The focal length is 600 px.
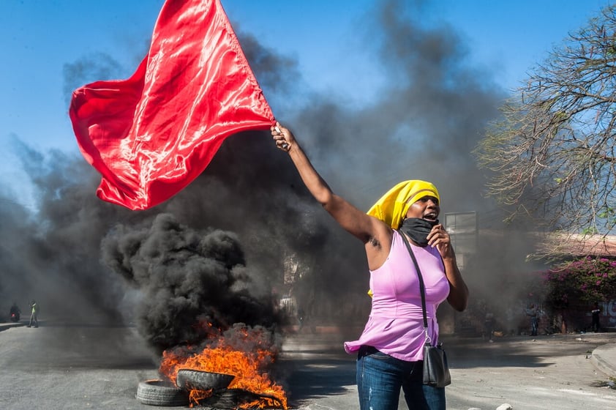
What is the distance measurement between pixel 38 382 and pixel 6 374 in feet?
3.96

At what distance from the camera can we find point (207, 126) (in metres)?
4.76

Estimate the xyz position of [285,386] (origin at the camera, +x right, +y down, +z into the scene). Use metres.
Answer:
(-0.30, 2.46, 8.05)

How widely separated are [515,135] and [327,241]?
31.8 ft

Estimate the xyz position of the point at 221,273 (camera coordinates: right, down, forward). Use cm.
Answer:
(-155, 122, 1065)

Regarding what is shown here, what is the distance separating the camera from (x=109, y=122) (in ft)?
20.0

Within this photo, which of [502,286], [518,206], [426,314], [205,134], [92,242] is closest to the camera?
[426,314]

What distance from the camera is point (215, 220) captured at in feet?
52.1

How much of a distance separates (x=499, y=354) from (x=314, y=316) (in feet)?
28.9

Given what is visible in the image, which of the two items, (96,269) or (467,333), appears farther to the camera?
(467,333)

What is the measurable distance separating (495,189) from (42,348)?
11.3 metres

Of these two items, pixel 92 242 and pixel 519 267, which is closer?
pixel 92 242

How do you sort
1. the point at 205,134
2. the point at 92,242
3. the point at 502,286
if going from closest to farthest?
the point at 205,134
the point at 92,242
the point at 502,286

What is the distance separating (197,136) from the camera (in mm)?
4848

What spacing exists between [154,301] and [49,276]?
52.1 feet

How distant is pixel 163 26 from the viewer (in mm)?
5371

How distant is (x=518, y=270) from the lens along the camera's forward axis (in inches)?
933

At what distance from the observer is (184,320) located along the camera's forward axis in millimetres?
9359

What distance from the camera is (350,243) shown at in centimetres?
1964

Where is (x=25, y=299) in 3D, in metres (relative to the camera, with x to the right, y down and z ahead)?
(-16.88, 5.67, 35.66)

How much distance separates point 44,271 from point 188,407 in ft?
62.2

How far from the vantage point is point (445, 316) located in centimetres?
2325

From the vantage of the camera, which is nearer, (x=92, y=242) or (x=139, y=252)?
(x=139, y=252)
